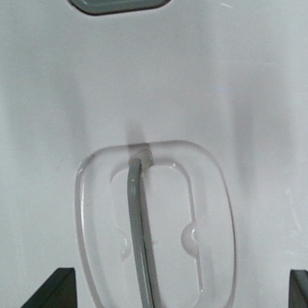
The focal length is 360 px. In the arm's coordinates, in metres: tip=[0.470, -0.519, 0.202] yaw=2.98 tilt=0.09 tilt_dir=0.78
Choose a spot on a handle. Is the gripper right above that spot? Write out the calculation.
Handle: pixel (142, 251)
Spot straight below the gripper: (194, 238)
Error right in the image ~ -0.030 m
Error up in the image ~ -0.005 m
Image right, in the arm's axes = (cos(yaw), sin(yaw)) = (cos(2.98), sin(2.98)) = (-0.987, 0.161)
Image up, in the arm's axes = (-sin(yaw), cos(yaw)) = (-0.161, -0.987)
Move = error right * image right + error up * image up = -0.030 * (-0.987, 0.161) + (-0.005) * (-0.161, -0.987) = (0.030, 0.000) m
Goal = tip + move = (0.470, -0.519) + (0.030, 0.000) = (0.500, -0.519) m
Distance to move = sqrt(0.030**2 + 0.000**2) = 0.030 m
Lined up (within 0.02 m)? 0.030 >= 0.02, so no
